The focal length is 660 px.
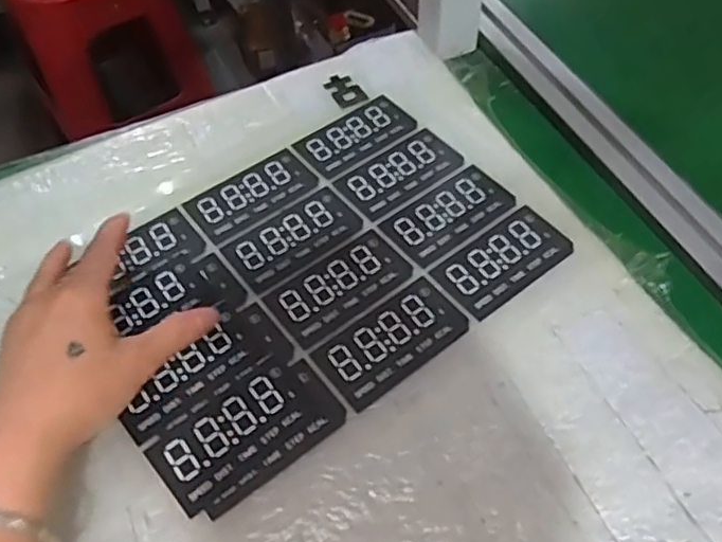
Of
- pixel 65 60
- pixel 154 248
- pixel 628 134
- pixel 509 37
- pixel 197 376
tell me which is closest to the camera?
pixel 197 376

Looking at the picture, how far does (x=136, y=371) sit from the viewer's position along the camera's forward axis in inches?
13.34

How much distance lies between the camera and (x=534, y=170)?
1.590 ft

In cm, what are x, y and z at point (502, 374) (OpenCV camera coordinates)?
(8.3, 6.1, 38.8)

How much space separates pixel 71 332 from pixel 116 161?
21.5 cm

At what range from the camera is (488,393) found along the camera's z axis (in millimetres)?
382

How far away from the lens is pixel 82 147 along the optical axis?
51.3 centimetres

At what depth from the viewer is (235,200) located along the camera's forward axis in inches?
18.74

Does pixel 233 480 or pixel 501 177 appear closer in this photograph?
pixel 233 480

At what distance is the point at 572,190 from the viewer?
48.3cm

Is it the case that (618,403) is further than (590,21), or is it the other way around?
(590,21)

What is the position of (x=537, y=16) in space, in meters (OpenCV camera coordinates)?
(0.449, -0.649, 1.682)

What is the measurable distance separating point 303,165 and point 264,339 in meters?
0.15

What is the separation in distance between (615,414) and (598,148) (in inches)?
8.89

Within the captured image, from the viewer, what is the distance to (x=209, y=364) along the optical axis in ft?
1.30

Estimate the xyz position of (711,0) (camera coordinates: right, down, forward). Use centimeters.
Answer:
(66.7, -51.4, 125.3)

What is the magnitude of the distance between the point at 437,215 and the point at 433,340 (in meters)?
0.10

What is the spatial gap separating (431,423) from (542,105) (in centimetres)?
29.6

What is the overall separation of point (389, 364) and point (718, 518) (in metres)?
0.19

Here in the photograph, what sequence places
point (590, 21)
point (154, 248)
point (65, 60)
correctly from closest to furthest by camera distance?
point (154, 248) → point (65, 60) → point (590, 21)

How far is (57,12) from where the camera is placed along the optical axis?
128.4 centimetres

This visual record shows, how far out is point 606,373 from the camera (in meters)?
0.39

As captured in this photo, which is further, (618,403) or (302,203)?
(302,203)
